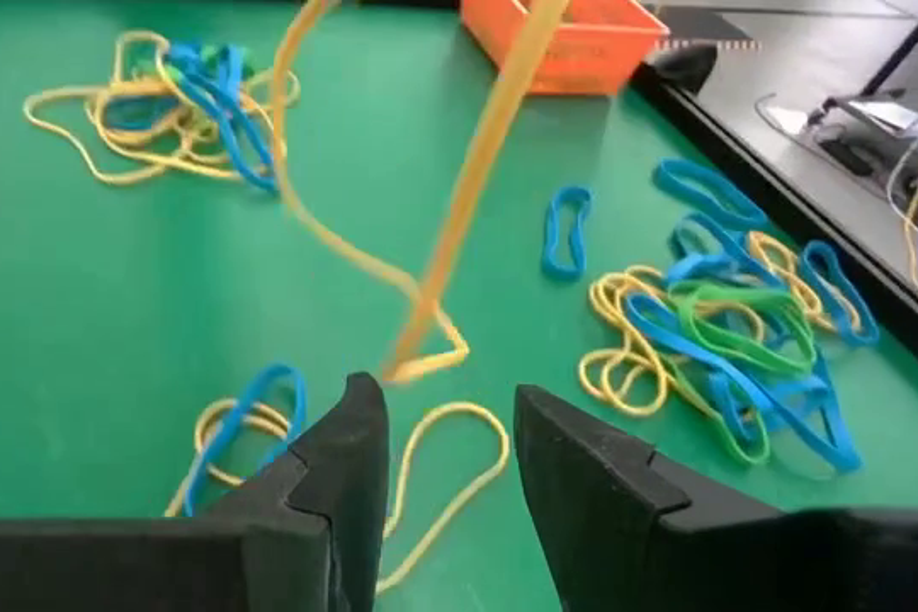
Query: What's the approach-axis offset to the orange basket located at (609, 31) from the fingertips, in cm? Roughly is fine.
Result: 32 centimeters forward.
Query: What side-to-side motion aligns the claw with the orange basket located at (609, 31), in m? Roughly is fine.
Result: Roughly 0.13 meters to the right.
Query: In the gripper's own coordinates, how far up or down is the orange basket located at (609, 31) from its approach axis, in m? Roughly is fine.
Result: Move 0.10 meters up.
